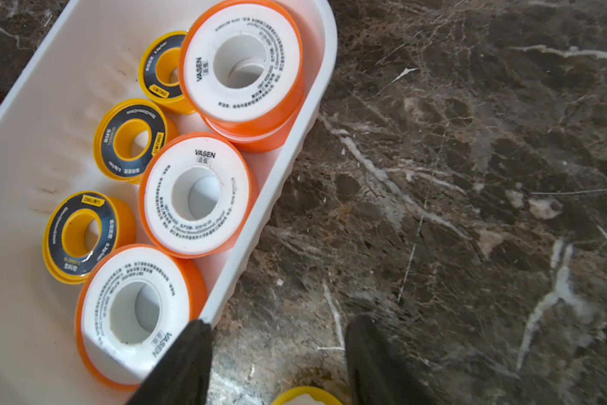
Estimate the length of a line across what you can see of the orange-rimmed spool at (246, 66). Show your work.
Physical size: about 7.2 cm
Endpoints: (178, 71), (302, 63)
Apparent size = sqrt((302 - 178)^2 + (71 - 63)^2) = 124 px
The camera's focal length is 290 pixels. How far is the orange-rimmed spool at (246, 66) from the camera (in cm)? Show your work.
Distance from the camera = focal length * physical size / apparent size = 290 * 7.2 / 124 = 16.8 cm
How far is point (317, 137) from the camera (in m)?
0.197
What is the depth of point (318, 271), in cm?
17.7
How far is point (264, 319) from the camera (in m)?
0.176
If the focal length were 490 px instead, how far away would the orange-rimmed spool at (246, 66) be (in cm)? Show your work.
Distance from the camera = focal length * physical size / apparent size = 490 * 7.2 / 124 = 28.5 cm
